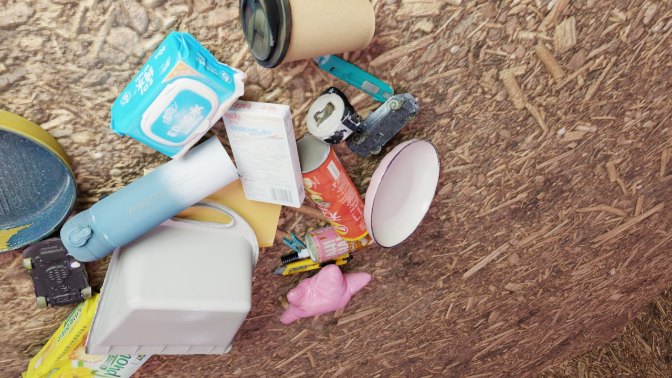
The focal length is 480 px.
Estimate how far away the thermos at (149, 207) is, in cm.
60.3
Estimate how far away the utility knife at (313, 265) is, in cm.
93.4
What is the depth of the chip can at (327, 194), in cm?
75.3
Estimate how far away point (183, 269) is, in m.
0.648
